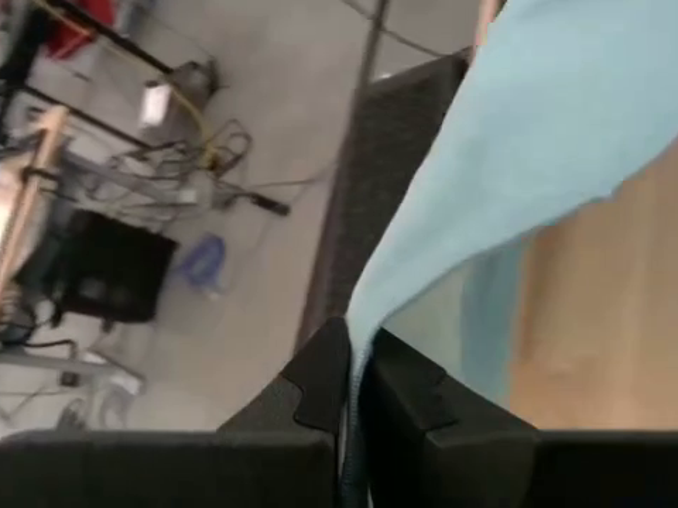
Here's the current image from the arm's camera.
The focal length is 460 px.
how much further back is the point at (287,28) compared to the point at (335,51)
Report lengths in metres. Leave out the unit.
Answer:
0.31
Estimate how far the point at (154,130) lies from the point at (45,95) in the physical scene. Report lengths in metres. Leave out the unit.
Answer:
0.63
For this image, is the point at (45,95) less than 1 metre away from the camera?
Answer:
No
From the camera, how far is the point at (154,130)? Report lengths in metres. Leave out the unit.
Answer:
2.74
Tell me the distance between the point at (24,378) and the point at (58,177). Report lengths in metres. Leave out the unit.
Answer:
2.09
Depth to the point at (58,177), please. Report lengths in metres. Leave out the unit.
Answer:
1.87
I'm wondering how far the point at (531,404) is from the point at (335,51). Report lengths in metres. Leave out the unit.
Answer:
1.97
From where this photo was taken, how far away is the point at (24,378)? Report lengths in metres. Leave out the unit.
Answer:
3.15
